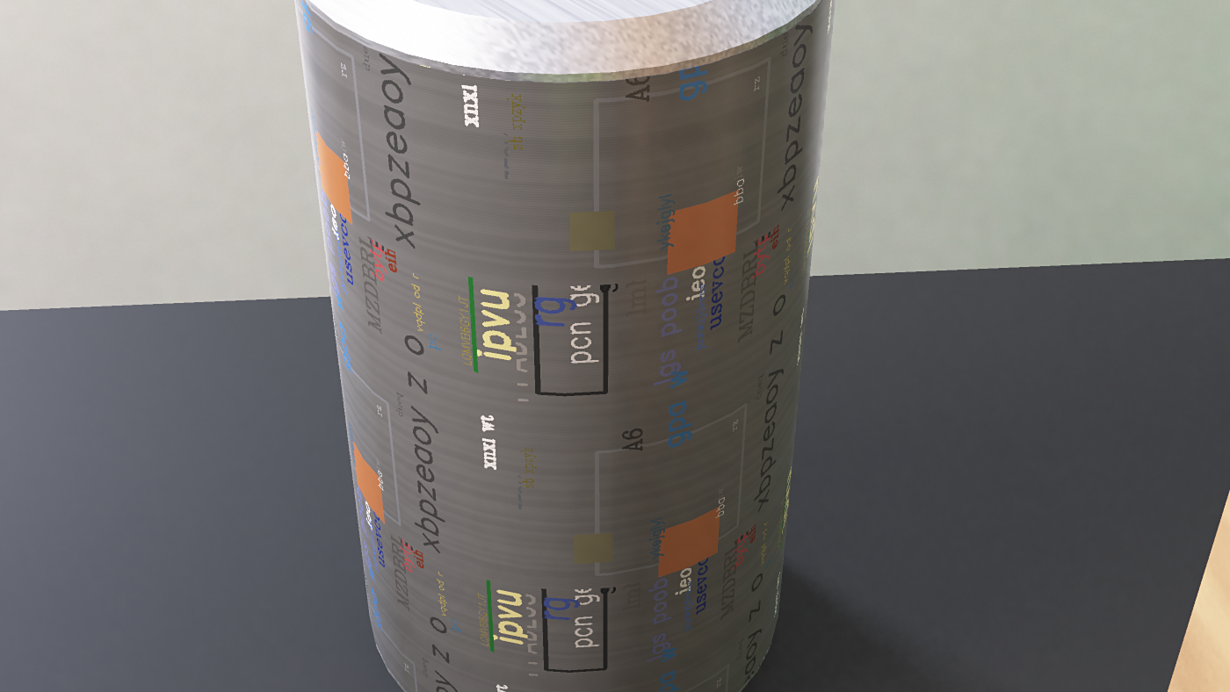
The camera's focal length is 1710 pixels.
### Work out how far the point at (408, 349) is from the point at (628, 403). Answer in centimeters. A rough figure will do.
The distance is about 3cm.

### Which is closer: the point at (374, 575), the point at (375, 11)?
That's the point at (375, 11).

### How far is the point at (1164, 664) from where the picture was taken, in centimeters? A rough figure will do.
Maybe 27cm.

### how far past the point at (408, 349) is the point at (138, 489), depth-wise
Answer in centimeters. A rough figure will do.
Close to 9cm.

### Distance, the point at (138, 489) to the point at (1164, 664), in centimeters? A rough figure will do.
18cm

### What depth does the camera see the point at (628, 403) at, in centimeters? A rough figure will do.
Roughly 21cm from the viewpoint.

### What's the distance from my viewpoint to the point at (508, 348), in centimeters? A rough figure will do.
About 21cm from the camera.

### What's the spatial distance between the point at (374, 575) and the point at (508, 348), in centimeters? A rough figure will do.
About 6cm.

